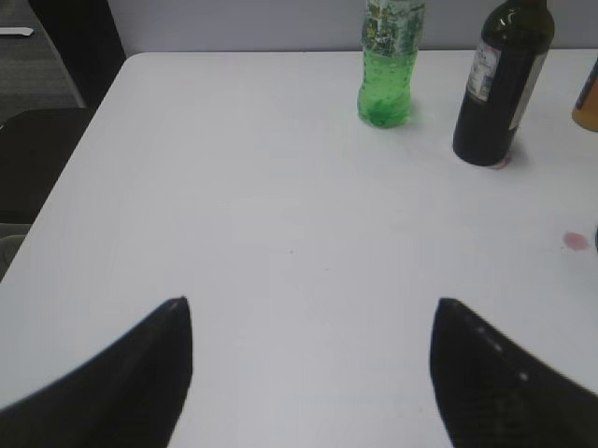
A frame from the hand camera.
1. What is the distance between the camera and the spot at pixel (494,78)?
~16.3 in
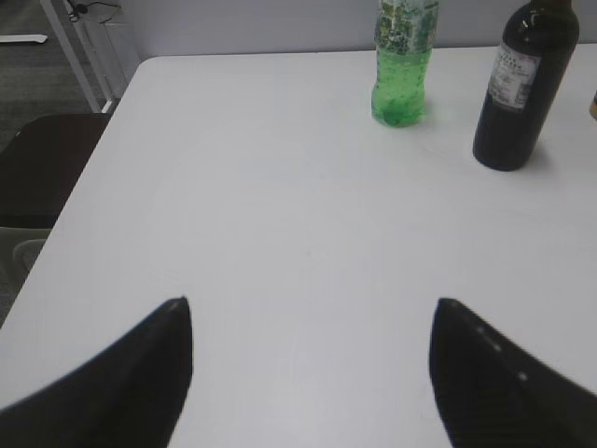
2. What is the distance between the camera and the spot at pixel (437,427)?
~12.2 in
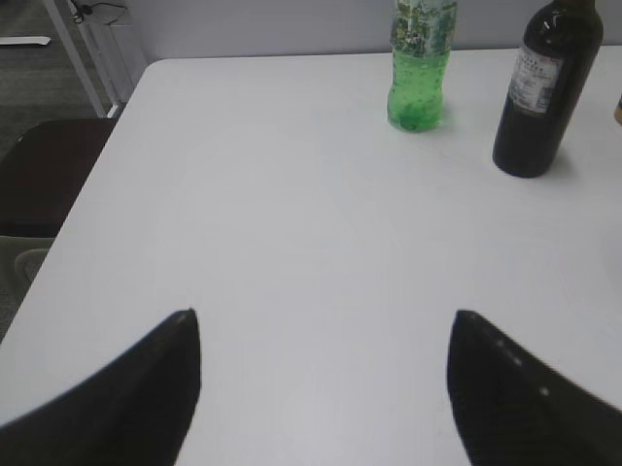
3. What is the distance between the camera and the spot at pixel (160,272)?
~16.4 in
